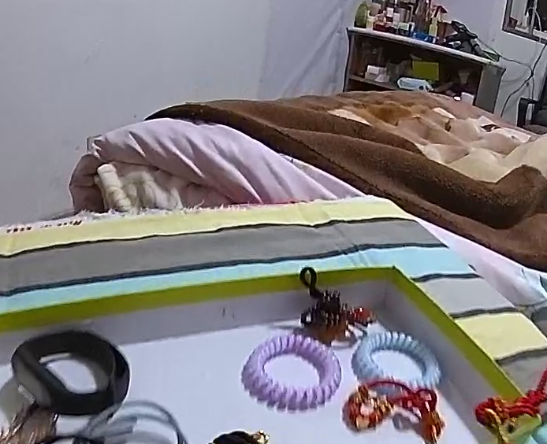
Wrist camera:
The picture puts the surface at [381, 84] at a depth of 2357mm.
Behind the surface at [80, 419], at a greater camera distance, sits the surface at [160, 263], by 144mm.
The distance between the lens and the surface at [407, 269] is 383mm.
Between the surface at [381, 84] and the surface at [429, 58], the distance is 328mm.
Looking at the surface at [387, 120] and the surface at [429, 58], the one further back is the surface at [429, 58].
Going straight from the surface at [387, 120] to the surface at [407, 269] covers 674mm.
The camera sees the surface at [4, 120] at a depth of 1129mm.
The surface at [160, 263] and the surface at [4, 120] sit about 1045mm from each other.
